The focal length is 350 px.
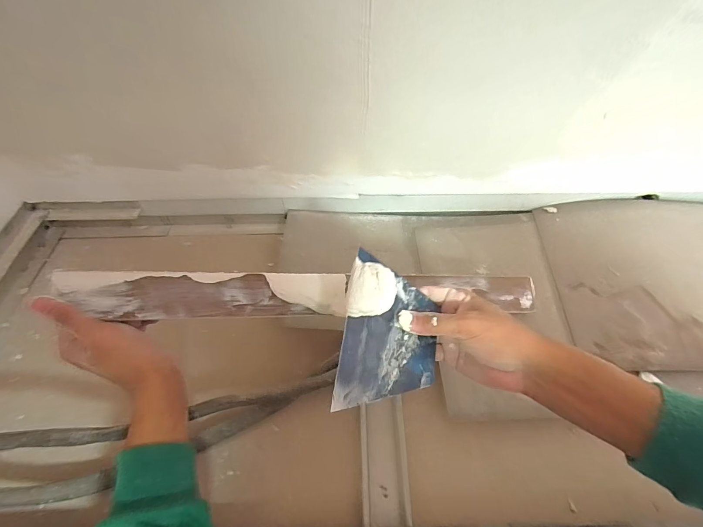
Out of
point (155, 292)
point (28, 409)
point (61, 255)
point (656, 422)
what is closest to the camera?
point (656, 422)

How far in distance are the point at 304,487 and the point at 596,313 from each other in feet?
1.416

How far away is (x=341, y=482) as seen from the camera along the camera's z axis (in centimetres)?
40.0

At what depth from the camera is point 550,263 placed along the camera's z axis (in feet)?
1.727

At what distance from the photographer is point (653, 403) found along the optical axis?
27.9 cm

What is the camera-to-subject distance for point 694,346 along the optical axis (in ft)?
1.388

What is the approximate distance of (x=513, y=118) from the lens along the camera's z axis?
20.03 inches

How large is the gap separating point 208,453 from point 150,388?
0.131 metres

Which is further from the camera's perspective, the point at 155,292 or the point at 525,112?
the point at 525,112

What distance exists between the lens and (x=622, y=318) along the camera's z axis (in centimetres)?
45.7

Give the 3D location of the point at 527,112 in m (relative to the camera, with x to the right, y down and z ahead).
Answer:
(0.253, -0.218, 0.503)

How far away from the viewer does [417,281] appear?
43.6 cm

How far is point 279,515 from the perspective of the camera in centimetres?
38.2

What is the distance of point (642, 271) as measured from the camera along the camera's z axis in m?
0.483

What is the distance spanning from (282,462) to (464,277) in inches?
12.43

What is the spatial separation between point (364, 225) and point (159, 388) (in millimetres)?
369

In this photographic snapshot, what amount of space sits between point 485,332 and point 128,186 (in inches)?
21.66

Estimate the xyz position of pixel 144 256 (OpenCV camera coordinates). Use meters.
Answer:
(-0.349, -0.012, 0.590)

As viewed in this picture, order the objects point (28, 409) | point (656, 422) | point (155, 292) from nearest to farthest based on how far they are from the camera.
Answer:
point (656, 422), point (155, 292), point (28, 409)

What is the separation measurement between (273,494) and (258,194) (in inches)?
16.33

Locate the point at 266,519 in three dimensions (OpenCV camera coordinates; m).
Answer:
(-0.091, 0.277, 0.378)

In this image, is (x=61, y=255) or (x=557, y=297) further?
(x=61, y=255)
